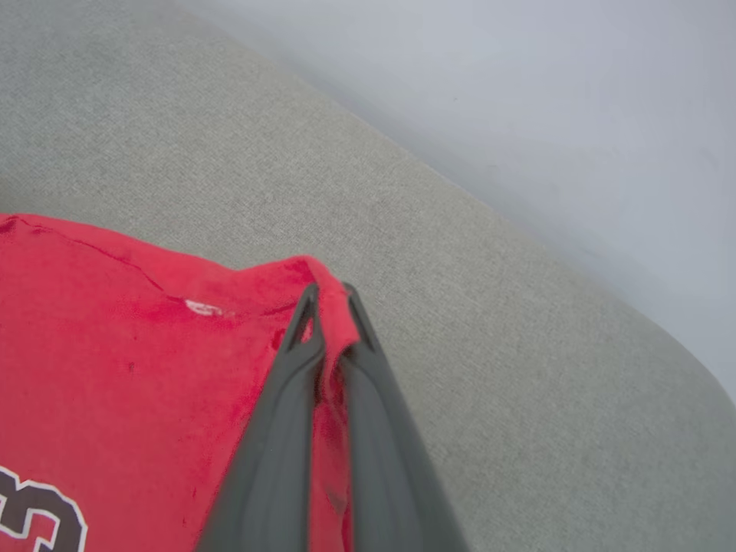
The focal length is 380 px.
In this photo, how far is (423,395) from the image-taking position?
0.896 ft

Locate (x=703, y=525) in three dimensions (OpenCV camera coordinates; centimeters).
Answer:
(26.3, 19.6, 30.9)

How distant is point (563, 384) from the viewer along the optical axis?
1.028 feet

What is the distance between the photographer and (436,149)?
537mm

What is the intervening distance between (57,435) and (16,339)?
0.197 ft

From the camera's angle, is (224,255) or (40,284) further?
(224,255)

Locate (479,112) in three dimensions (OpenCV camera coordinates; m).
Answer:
(0.133, -0.198, 0.467)

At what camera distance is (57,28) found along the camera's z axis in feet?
1.04

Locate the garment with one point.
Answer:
(64, 322)

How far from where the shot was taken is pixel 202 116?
1.046ft

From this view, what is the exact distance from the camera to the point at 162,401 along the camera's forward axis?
19.3 cm

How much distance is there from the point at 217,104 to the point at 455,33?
0.27 meters

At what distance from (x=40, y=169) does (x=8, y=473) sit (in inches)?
8.56

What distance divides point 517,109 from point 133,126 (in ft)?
1.31

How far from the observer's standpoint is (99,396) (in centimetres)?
19.0

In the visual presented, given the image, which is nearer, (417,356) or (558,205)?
(417,356)

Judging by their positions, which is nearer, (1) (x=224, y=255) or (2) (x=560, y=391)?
(1) (x=224, y=255)

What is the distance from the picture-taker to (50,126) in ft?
0.89
